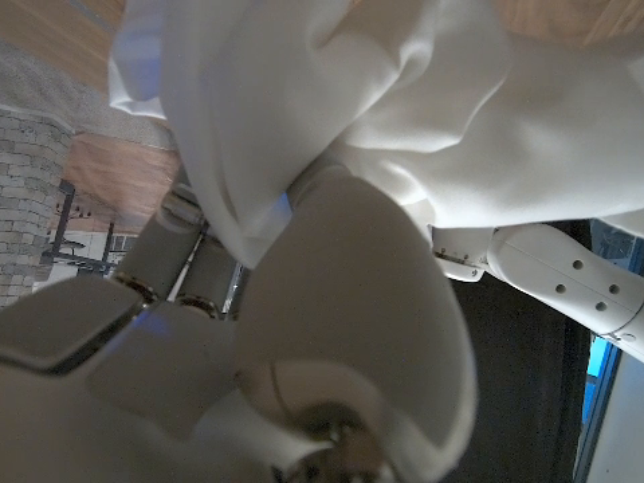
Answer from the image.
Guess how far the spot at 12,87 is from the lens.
approximately 17.9 inches
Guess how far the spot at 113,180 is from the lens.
approximately 25.3 inches
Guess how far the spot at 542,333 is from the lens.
approximately 63.9 inches
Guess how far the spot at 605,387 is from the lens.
approximately 63.9 inches
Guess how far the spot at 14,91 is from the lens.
approximately 18.0 inches
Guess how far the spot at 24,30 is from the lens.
approximately 14.6 inches
